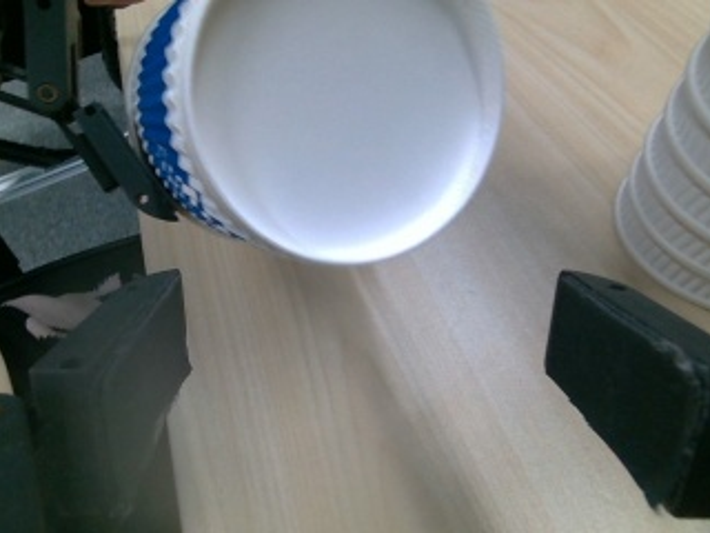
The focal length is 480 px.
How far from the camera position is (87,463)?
0.060m

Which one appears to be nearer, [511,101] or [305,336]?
[305,336]

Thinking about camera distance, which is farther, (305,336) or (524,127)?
(524,127)

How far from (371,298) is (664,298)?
102mm

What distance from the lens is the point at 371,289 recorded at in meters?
0.189

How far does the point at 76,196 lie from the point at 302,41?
53.58 inches

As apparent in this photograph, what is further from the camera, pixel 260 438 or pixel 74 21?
pixel 260 438

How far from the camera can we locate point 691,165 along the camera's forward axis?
0.145 meters

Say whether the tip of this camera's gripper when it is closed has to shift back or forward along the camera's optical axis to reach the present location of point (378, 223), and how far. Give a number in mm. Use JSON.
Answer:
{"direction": "back", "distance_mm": 24}

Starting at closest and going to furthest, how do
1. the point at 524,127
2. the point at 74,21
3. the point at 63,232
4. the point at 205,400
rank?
the point at 74,21 < the point at 205,400 < the point at 524,127 < the point at 63,232

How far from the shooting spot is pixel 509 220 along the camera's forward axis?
0.652 ft

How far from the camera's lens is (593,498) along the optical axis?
145 mm

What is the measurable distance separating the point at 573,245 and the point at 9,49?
0.195 metres

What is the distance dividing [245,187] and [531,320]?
130mm

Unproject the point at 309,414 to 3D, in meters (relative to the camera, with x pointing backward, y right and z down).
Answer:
(-0.166, -0.016, 0.051)

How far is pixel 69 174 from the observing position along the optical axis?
1.264 meters

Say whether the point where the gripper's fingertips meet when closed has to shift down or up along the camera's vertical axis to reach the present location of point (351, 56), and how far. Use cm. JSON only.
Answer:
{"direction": "up", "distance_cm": 4.4}

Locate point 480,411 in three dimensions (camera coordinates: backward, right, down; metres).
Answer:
(-0.161, 0.041, 0.048)

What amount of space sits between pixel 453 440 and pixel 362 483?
32 millimetres

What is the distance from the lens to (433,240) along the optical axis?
198 mm

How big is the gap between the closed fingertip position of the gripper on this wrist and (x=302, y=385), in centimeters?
7.1

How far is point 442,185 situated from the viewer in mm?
92

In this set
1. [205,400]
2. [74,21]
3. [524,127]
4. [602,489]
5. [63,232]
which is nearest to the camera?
[74,21]

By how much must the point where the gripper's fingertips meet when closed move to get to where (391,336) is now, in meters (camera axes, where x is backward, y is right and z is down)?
(-0.065, 0.012, 0.017)

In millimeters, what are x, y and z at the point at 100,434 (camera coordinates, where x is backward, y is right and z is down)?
(-60, -33, 22)

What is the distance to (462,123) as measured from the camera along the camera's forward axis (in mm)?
91

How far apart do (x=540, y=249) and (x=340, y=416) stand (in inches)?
3.89
